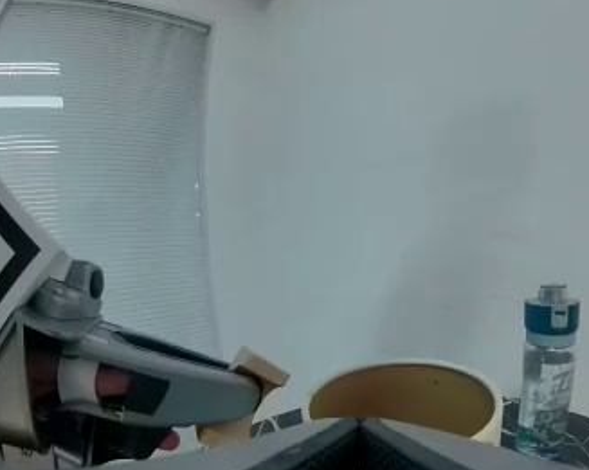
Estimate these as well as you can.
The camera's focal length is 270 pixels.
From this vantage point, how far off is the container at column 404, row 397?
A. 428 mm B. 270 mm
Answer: B
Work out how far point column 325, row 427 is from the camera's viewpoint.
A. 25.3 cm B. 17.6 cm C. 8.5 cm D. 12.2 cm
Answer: C
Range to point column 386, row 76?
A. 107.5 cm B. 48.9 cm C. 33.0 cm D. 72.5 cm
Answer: D
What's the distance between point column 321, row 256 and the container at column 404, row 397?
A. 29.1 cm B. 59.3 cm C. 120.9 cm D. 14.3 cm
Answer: B
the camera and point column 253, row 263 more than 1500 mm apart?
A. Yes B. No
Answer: B
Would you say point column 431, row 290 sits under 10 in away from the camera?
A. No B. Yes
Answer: A
